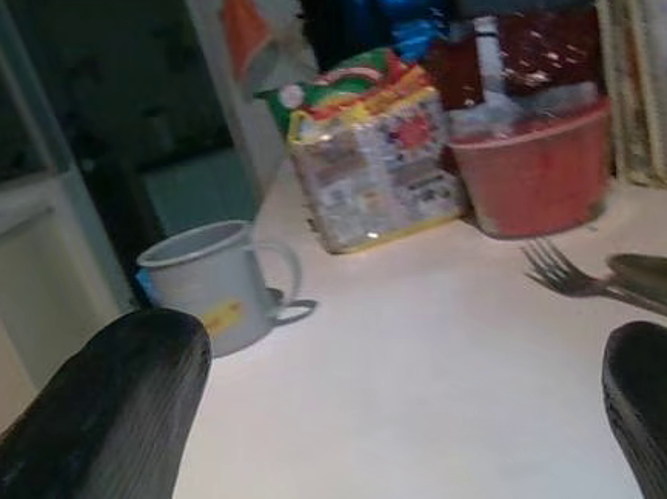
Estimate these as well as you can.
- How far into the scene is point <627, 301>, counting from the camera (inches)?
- 13.4 inches
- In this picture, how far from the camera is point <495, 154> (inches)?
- 18.1 inches
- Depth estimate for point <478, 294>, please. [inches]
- 16.2 inches
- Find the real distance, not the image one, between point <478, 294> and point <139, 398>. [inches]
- 14.1 inches
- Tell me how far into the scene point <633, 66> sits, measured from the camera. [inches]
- 18.8 inches
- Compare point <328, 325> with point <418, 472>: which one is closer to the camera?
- point <418, 472>
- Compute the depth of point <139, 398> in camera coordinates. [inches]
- 3.0 inches
